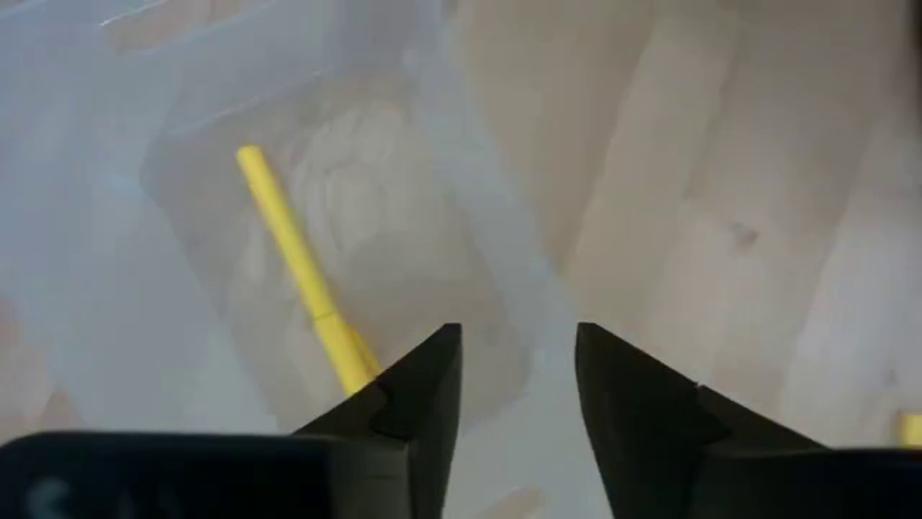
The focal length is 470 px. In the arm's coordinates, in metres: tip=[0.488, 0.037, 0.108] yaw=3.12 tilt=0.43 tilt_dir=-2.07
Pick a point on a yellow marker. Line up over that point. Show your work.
Yellow marker: at (353, 361)
Going straight down, the gripper lands at: (440, 313)
Gap right in the picture ≈ -0.040 m
Gap up in the picture ≈ -0.022 m
Picture right, in the arm's axes = (cos(yaw), sin(yaw)) = (cos(3.12), sin(3.12)) = (-1.000, 0.022)
Picture up, in the arm's axes = (-sin(yaw), cos(yaw)) = (-0.022, -1.000)
Move = gap right × picture right + gap up × picture up = -0.040 × (-1.000, 0.022) + (-0.022) × (-0.022, -1.000) = (0.040, 0.021) m
Target = tip + move = (0.488, 0.037) + (0.040, 0.021) = (0.528, 0.058) m
Distance to move = √(0.040² + 0.021²) = 0.045 m
Lined up already (within 0.02 m)? 0.045 ≥ 0.02, so no
